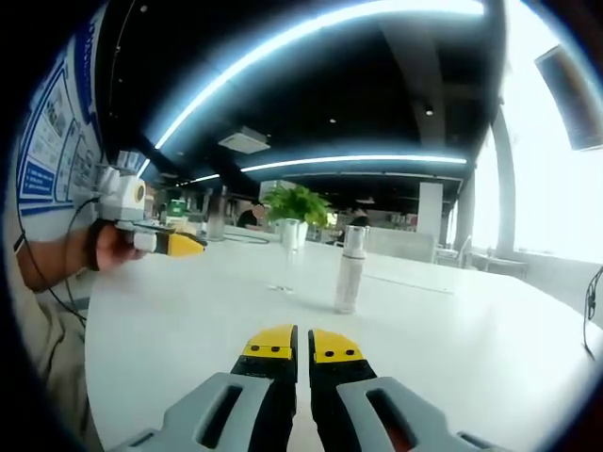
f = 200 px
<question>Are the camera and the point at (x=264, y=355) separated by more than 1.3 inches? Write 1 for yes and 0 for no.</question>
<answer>1</answer>
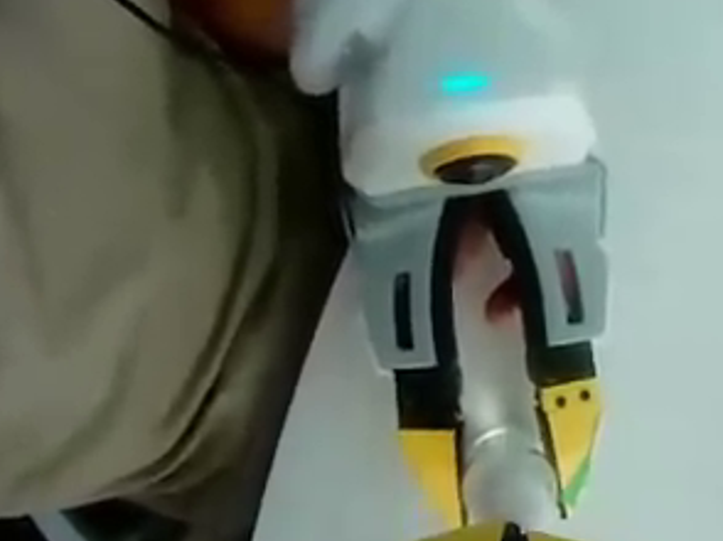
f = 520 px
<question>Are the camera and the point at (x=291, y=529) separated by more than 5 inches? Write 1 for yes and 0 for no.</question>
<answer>1</answer>
